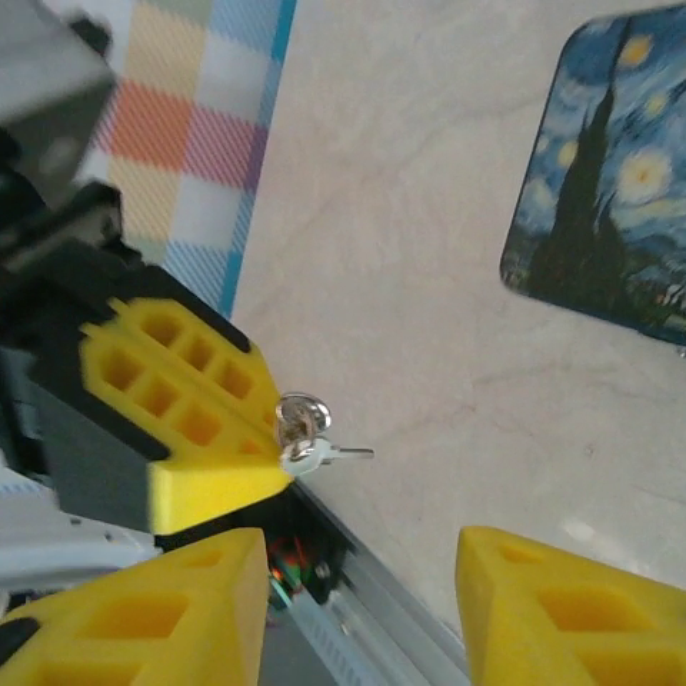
When painting this scene from back to front, would the blue-and-yellow starry night painting at [663, 222] be painted after the key at [305, 456]?
A: yes
B: no
B
Were the key at [305, 456] and the blue-and-yellow starry night painting at [663, 222] swapped, would the camera then see the key at [305, 456] to the right or left of the blue-and-yellow starry night painting at [663, 222]?
A: left
B: right
B
Using a camera frame where z increases straight out from the lens, is the z value of the key at [305, 456] larger than that of the blue-and-yellow starry night painting at [663, 222]?
A: no
B: yes
A
If the image were displayed upside down on a monitor, which of the key at [305, 456] or the blue-and-yellow starry night painting at [663, 222] would a viewer see further down the screen?
A: the blue-and-yellow starry night painting
B: the key
A
If the key at [305, 456] drifted to the left in the image and the blue-and-yellow starry night painting at [663, 222] didn't move, would the two get closer horizontally?
A: yes
B: no
B
